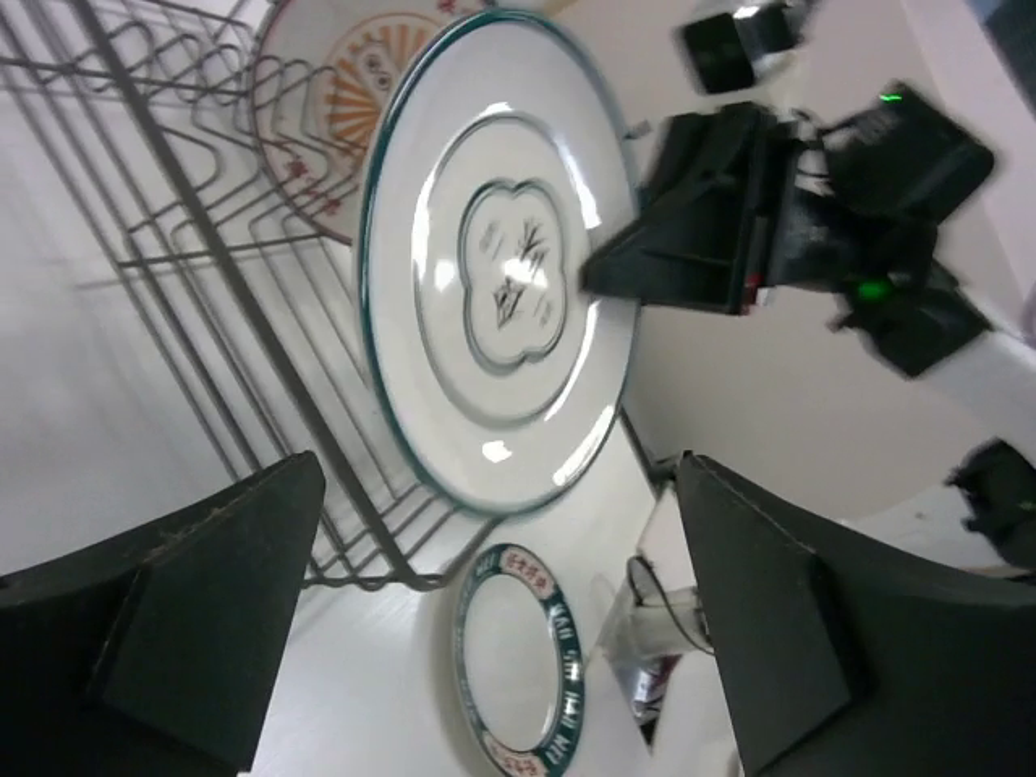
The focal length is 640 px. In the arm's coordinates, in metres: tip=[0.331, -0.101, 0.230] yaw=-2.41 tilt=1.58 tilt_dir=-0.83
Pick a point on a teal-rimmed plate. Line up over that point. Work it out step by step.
Teal-rimmed plate: at (497, 177)
Where the gripper would land: (56, 666)
Error right in the picture ≈ -0.001 m
Error up in the picture ≈ 0.125 m
Picture right, in the arm's axes = (cos(yaw), sin(yaw)) = (cos(-2.41), sin(-2.41)) = (-0.744, -0.668)
Picture up, in the arm's axes = (-sin(yaw), cos(yaw)) = (0.668, -0.744)
Move = error right * picture right + error up * picture up = -0.001 * (-0.744, -0.668) + 0.125 * (0.668, -0.744) = (0.084, -0.092) m
Goal = tip + move = (0.331, -0.101) + (0.084, -0.092) = (0.415, -0.193) m
Distance to move = sqrt(0.084^2 + (-0.092)^2) = 0.125 m
Lined up to begin with (within 0.02 m)? 0.125 >= 0.02, so no
